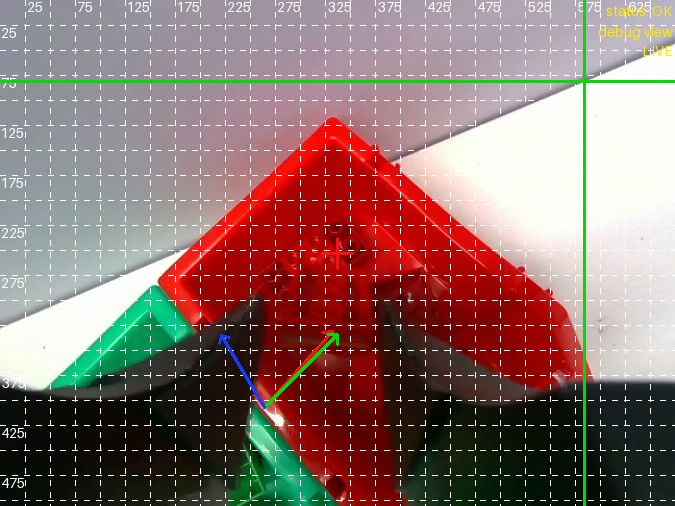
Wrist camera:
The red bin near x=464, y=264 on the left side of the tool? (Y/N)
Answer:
N
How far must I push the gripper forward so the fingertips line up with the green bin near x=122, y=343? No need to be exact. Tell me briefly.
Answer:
11 mm from the fingertips.
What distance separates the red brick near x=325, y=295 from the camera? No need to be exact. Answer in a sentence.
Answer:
The camera is 152 mm from the red brick near x=325, y=295.
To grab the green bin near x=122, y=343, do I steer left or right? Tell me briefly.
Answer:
Left, judging by the image.
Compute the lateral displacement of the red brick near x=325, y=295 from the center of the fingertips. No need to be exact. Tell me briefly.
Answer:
Probably 2 mm right.
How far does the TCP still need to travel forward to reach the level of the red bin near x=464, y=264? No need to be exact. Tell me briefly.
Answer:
Looks like 36 mm.
